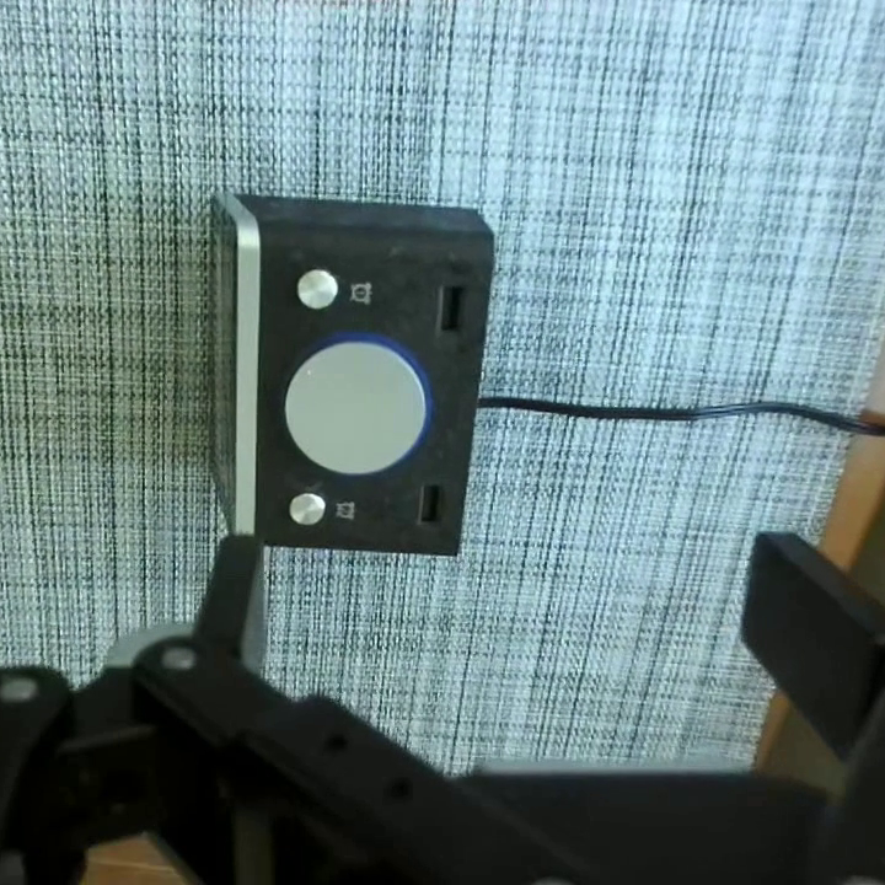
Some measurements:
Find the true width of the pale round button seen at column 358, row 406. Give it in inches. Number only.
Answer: 1.7
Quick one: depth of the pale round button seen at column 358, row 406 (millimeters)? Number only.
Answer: 263
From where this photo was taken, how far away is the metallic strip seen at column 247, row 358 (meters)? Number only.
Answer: 0.254
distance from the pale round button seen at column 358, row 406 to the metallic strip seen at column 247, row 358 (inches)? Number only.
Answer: 1.4
